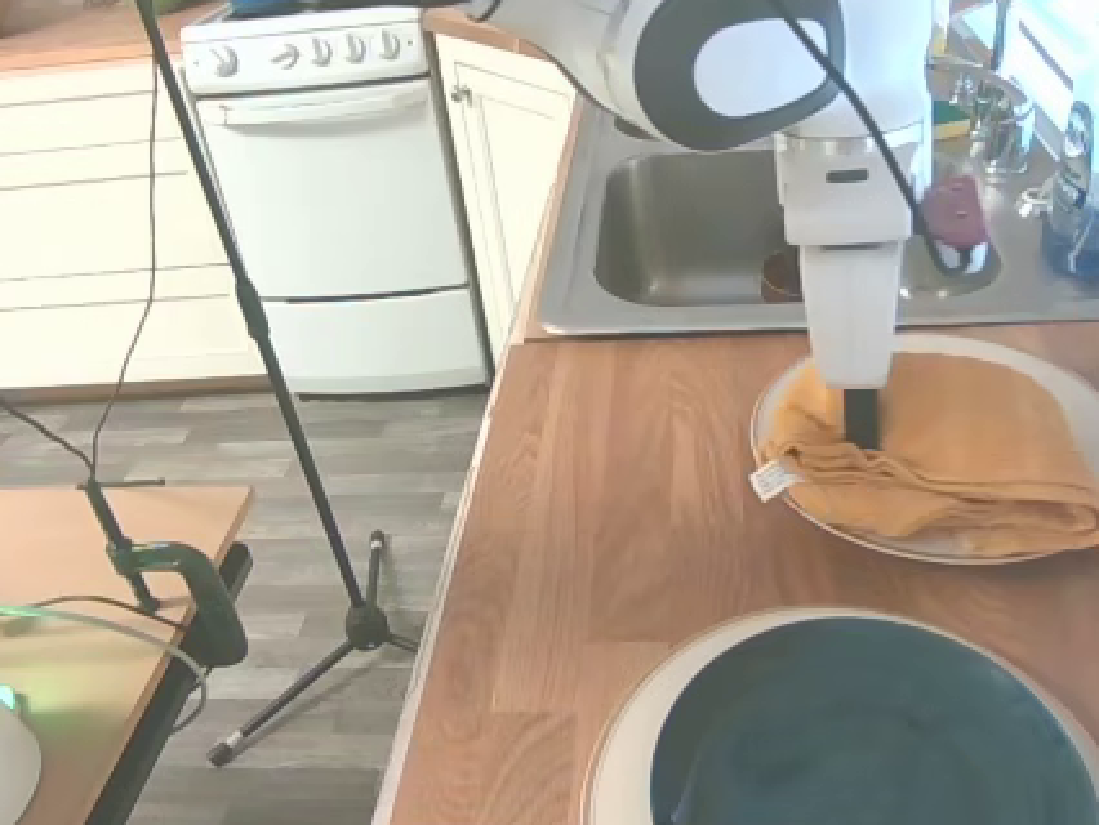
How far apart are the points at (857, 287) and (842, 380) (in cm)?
5.3
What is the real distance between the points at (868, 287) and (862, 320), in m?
0.02
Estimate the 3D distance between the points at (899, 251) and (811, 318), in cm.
5.6
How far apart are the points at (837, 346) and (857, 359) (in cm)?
1.3
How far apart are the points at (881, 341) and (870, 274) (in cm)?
3.6
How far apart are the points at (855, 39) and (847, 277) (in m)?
0.12
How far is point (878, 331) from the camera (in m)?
0.52
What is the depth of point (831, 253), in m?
0.53
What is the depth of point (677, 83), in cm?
48.6
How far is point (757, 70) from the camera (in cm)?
48.8
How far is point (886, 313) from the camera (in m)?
0.52
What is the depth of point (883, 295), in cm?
51.6
